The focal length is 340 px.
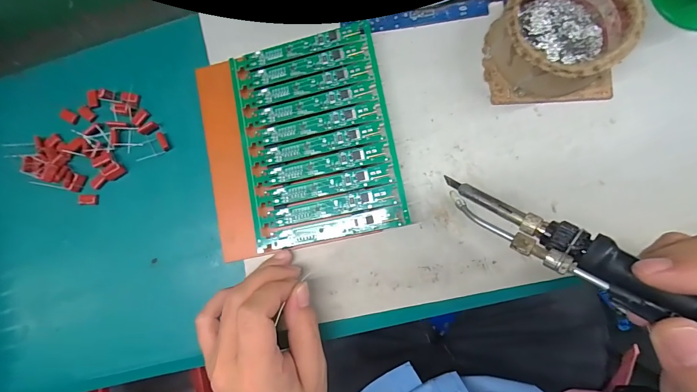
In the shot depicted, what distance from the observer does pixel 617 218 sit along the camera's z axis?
24.6 cm

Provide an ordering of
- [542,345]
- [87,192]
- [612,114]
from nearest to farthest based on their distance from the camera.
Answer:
[612,114]
[87,192]
[542,345]

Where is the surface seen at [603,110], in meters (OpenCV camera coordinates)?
(0.192, -0.064, 0.255)

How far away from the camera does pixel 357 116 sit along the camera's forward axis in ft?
0.876

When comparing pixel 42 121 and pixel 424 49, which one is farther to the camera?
pixel 42 121

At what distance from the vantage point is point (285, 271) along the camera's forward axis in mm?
245

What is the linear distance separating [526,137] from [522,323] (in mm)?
293

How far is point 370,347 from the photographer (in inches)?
17.38

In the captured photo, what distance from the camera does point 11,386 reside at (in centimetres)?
29.7

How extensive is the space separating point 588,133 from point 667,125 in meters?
0.055

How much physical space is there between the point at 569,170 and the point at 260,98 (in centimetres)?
24.9

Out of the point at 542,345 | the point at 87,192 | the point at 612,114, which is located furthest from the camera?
the point at 542,345

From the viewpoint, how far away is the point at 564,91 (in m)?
0.256

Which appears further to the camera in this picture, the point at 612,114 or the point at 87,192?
the point at 87,192

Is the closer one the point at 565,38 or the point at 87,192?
the point at 565,38

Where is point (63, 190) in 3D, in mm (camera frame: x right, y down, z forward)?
(-252, -5, 299)

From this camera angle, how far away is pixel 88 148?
0.988ft

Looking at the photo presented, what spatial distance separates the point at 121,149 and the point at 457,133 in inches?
11.54

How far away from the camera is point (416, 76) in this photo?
10.89 inches

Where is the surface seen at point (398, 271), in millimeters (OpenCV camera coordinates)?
(38, 58, 264)

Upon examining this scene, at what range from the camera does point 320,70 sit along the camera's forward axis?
27.6 centimetres

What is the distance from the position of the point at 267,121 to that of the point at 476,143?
169 millimetres

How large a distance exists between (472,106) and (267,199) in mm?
180
